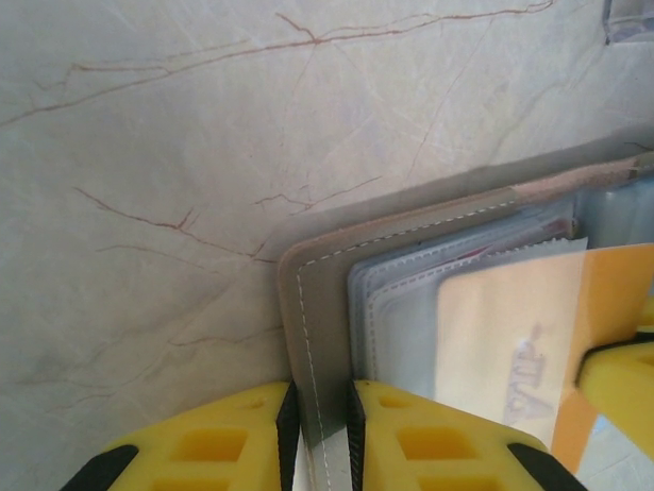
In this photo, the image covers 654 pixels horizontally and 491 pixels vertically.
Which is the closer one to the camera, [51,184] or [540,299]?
[51,184]

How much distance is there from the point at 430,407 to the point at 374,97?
5.8cm

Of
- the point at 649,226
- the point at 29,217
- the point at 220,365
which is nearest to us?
the point at 29,217

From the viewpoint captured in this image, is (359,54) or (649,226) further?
(649,226)

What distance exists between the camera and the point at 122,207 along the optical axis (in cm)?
6.5

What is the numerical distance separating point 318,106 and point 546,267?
6.3cm

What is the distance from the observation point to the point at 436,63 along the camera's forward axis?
8.4 cm

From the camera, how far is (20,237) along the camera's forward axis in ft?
0.195

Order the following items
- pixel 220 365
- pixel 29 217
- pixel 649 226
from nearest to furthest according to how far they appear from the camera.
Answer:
pixel 29 217, pixel 220 365, pixel 649 226

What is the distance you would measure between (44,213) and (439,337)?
0.078 m

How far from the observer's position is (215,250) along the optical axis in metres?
0.074

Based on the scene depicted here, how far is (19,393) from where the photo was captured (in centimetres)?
6.6

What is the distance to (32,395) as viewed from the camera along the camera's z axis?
6.7 centimetres

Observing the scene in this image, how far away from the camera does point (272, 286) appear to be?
0.082 metres

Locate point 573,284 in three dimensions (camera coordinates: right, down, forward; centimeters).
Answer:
(5.8, 0.9, 9.9)

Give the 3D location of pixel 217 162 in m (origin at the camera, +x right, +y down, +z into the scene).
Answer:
(-0.018, -0.014, 0.070)

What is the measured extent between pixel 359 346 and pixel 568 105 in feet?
0.267

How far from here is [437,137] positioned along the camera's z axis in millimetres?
90

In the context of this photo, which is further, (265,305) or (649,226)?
(649,226)

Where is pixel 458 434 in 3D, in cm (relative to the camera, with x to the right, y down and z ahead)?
(2.1, 3.0, 6.7)

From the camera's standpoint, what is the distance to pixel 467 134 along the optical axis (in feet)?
0.307

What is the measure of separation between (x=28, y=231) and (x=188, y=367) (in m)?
0.036

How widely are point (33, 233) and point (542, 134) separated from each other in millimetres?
111
